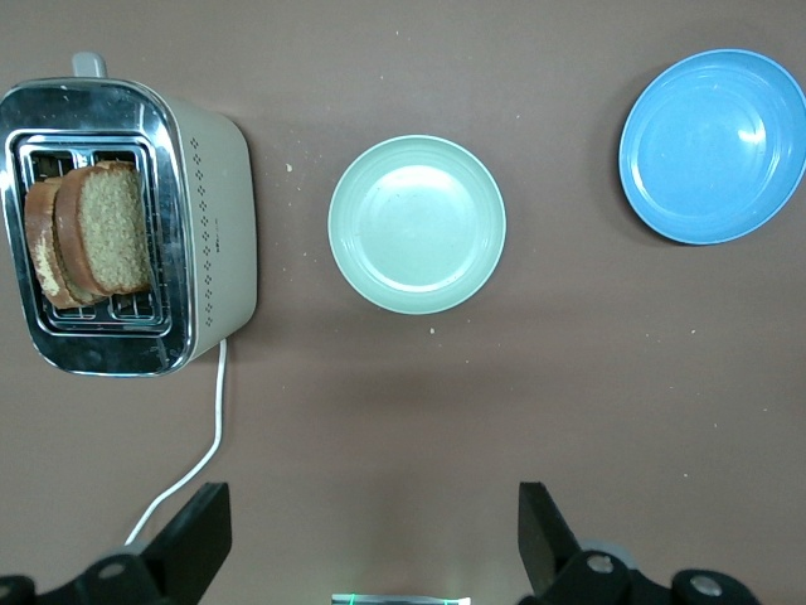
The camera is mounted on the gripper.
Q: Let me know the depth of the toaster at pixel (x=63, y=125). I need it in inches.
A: 15.1 inches
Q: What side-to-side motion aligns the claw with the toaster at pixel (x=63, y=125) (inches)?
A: Left by 10.3 inches
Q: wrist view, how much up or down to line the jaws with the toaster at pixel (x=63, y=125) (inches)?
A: Up by 7.3 inches
